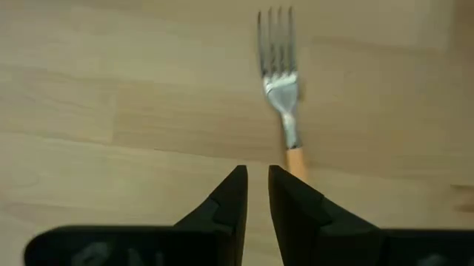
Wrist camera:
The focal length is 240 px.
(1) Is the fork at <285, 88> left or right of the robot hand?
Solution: Right.
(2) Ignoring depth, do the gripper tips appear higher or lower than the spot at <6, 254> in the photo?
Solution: Higher.
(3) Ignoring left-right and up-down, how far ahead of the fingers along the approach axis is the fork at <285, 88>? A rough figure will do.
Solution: 3in.
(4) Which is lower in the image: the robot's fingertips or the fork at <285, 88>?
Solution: The robot's fingertips.
